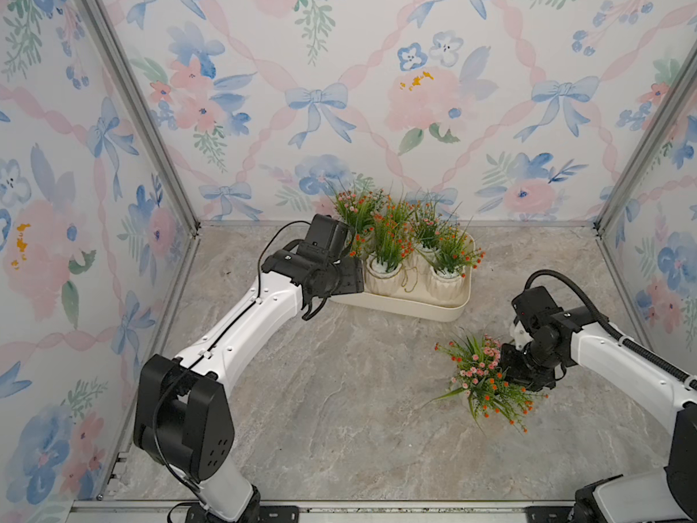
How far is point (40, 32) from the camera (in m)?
0.701
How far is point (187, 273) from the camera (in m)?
1.138
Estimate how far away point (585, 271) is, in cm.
113.8
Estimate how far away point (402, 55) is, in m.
0.915
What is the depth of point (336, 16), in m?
0.859
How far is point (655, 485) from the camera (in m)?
0.526
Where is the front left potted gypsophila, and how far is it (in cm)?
(454, 249), 98.3 cm
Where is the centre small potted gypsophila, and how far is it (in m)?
(426, 224), 1.039 m
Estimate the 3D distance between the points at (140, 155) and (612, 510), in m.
1.164
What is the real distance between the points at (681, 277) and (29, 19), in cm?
133.2
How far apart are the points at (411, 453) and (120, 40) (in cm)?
101.9
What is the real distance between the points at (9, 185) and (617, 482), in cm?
98.5
